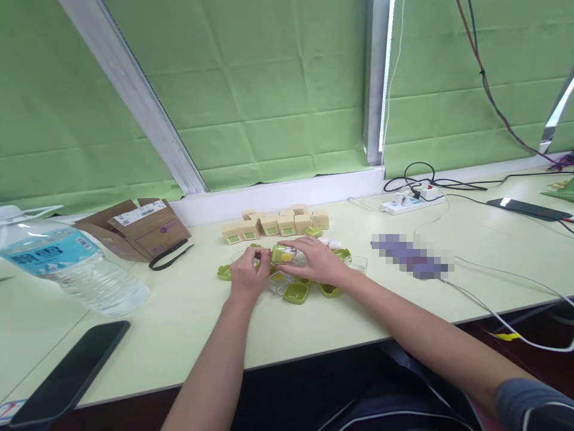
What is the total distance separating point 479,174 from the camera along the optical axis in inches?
31.10

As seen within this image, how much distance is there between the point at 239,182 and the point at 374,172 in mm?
580

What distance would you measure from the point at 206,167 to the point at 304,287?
69.0 cm

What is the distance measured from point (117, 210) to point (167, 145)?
0.319 meters

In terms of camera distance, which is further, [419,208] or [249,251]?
[419,208]

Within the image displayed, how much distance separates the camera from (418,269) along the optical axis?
41.1 cm

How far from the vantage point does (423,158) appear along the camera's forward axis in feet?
2.460

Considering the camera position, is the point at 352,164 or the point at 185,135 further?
the point at 352,164

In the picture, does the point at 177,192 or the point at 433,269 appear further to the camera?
the point at 177,192

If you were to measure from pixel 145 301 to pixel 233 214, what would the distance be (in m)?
0.444

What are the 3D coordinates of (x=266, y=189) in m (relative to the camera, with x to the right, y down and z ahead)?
(-0.080, -0.139, 0.777)

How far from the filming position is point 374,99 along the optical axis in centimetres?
64.9

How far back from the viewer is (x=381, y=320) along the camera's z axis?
28.7cm

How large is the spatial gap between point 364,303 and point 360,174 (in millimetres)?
665

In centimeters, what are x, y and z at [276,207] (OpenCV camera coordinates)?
(-4.3, -4.1, 79.3)

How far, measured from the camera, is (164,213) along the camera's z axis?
62.8 cm

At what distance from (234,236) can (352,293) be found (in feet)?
1.360

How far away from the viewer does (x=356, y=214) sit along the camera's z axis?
0.683m

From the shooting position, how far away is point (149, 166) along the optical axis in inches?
29.70

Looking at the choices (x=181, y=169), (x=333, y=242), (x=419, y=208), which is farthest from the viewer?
(x=181, y=169)

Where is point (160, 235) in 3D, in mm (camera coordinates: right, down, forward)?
(-390, 83, 616)

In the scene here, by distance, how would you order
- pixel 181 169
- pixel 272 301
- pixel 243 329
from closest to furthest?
1. pixel 243 329
2. pixel 272 301
3. pixel 181 169

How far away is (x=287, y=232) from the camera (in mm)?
602
